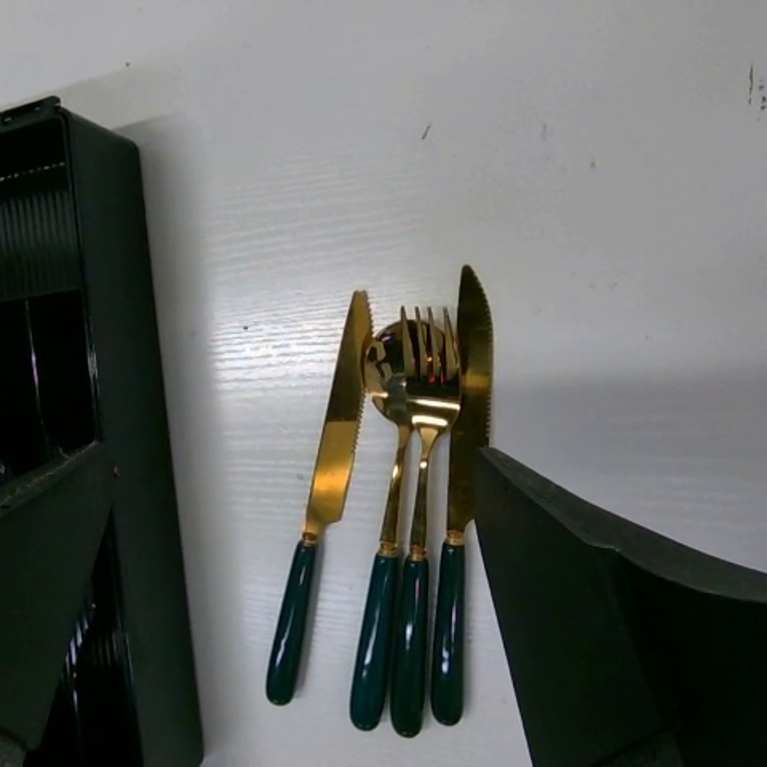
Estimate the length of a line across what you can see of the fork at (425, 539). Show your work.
True span ≈ 18.0 cm
Edge pixels: (416, 734), (436, 323)
Span in pixels = √((436 - 416)² + (734 - 323)²) = 411 px
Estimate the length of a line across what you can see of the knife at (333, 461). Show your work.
True span ≈ 18.9 cm
Edge pixels: (279, 704), (368, 307)
Span in pixels = √((368 - 279)² + (704 - 307)²) = 407 px
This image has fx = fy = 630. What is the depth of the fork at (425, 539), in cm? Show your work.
Depth = focal length · true span / span in pixels = 630 · 18.0 / 411 = 27.6 cm
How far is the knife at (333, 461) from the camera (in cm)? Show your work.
Depth = focal length · true span / span in pixels = 630 · 18.9 / 407 = 29.3 cm
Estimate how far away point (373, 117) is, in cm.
26.8
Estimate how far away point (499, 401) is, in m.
0.259
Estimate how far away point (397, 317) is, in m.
0.271
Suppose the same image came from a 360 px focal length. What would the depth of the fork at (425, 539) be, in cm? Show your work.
Depth = focal length · true span / span in pixels = 360 · 18.0 / 411 = 15.8 cm
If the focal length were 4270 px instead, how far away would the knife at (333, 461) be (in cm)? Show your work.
Depth = focal length · true span / span in pixels = 4270 · 18.9 / 407 = 198.3 cm
